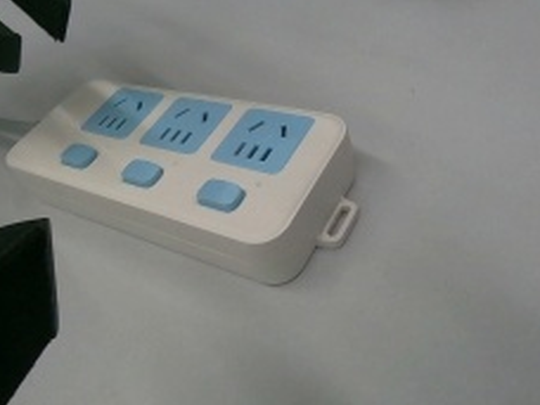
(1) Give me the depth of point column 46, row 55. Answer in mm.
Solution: ~391 millimeters
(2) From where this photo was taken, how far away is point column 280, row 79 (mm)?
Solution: ~289 millimeters
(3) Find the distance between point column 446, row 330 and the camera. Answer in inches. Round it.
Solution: ~7 inches
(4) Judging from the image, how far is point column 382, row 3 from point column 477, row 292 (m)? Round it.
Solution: ~0.21 meters
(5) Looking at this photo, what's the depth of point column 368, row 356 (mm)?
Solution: ~173 millimeters
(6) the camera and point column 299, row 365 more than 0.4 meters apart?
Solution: nope
